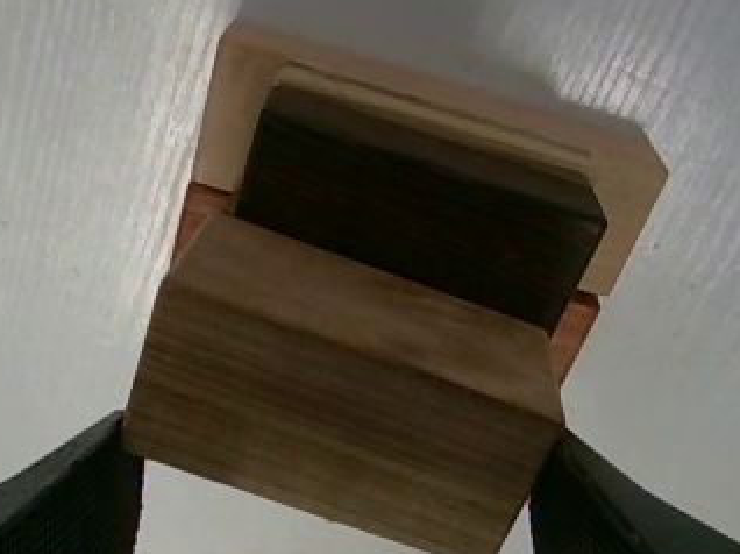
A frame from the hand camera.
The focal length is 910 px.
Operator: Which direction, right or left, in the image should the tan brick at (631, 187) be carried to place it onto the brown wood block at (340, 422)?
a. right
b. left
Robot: b
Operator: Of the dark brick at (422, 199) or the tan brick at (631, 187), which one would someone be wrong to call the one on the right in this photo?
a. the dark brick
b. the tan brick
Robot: a
